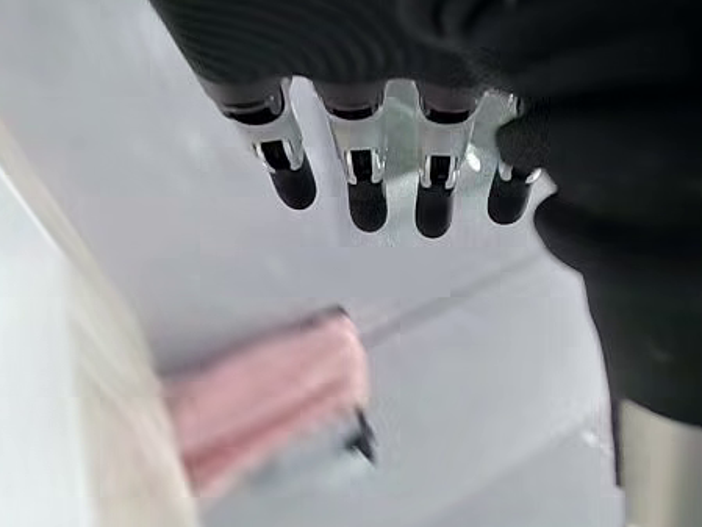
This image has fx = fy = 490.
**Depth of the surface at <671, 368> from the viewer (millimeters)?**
~58 mm

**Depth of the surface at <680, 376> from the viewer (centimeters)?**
~5.8 cm

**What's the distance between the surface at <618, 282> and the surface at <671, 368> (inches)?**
~0.5 in

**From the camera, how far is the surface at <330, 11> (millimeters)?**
~69 mm

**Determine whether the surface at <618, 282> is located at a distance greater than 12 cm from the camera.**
no

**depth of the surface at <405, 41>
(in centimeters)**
~7.1 cm

